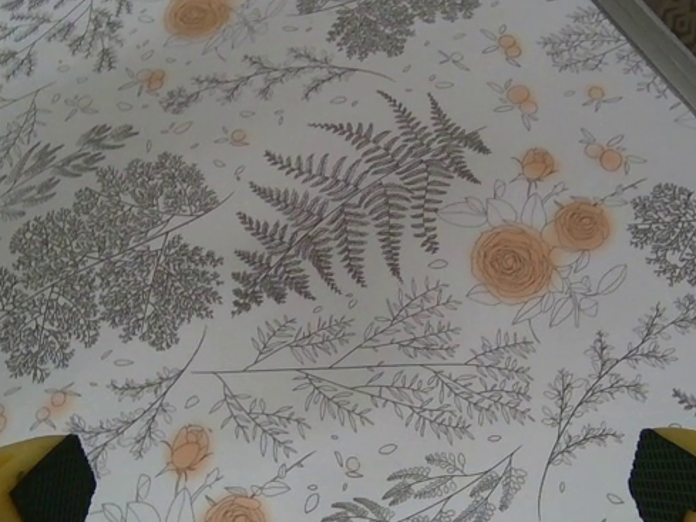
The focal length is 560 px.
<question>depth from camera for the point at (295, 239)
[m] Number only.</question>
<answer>0.282</answer>
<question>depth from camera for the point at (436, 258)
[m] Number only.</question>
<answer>0.275</answer>
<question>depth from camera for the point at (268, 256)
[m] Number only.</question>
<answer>0.280</answer>
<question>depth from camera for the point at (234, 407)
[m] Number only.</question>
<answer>0.256</answer>
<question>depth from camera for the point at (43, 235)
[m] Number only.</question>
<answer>0.290</answer>
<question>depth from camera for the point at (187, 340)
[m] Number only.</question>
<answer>0.267</answer>
